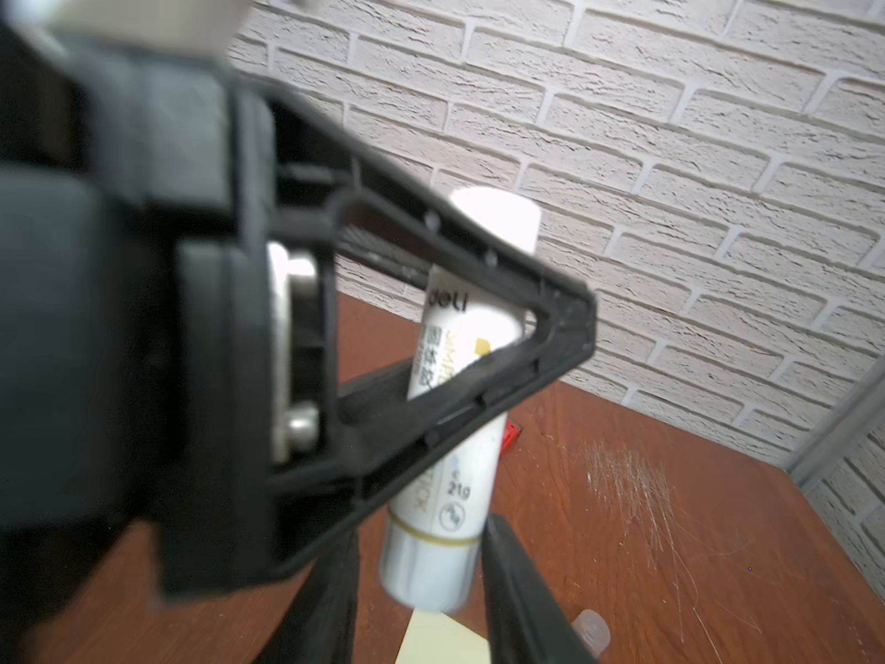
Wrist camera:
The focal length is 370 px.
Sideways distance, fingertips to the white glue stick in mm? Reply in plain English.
That's 5 millimetres right.

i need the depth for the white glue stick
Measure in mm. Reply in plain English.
The depth is 81 millimetres.

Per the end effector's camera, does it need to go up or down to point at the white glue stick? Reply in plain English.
Up in the wrist-cam view.

